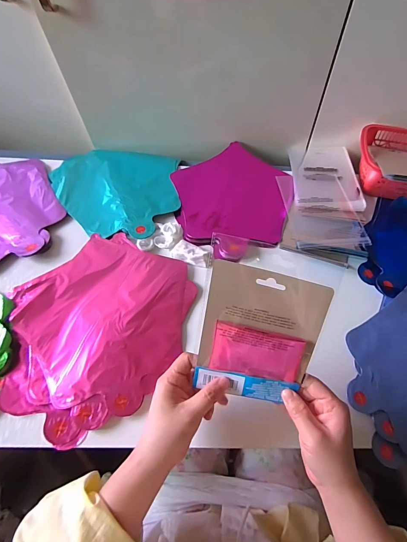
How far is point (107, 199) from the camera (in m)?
0.540
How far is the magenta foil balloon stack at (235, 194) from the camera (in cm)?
54.6
